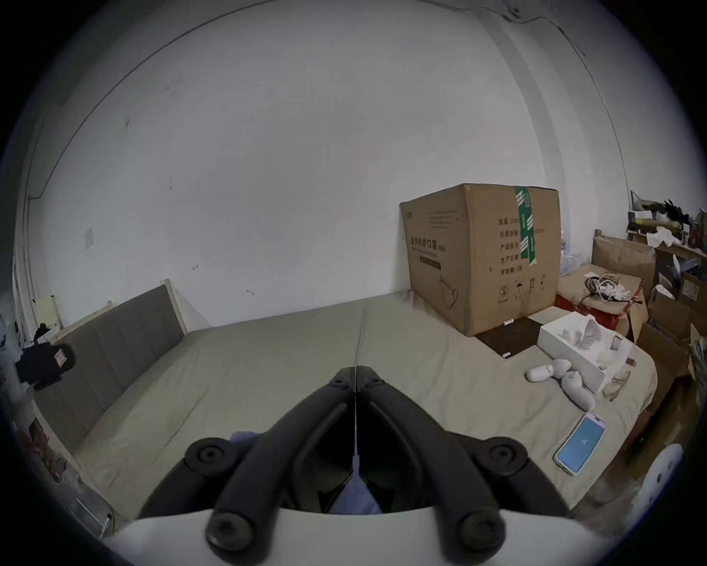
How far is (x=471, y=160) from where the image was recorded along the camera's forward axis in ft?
3.367

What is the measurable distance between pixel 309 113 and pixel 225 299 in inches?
46.60

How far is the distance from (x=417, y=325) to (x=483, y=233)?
1.380ft

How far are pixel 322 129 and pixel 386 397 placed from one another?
1.248m

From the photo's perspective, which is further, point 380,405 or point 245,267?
point 245,267

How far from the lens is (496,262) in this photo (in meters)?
0.569

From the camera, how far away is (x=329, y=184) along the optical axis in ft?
3.353

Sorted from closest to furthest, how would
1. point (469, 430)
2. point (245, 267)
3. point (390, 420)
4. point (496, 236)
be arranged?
point (390, 420) → point (469, 430) → point (496, 236) → point (245, 267)

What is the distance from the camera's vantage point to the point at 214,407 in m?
0.460

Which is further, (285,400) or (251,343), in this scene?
(251,343)

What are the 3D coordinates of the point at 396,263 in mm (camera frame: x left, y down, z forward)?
(-243, -115, 1168)

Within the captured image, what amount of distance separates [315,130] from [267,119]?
29.7 centimetres

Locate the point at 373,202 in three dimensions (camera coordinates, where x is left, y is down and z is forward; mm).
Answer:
(-108, -438, 1070)

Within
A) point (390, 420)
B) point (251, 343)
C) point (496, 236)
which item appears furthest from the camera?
point (251, 343)

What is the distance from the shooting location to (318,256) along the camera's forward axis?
3.646ft

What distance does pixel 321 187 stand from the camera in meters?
1.022

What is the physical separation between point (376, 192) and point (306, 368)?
3.018 ft

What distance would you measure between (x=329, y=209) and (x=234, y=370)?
0.875m

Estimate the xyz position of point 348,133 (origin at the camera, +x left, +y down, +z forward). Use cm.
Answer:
(2.5, -81.8, 95.5)

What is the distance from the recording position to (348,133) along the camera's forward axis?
95.5 centimetres

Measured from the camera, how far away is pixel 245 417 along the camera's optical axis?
1.416 feet

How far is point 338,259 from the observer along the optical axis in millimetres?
1128

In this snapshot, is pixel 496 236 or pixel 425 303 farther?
pixel 425 303
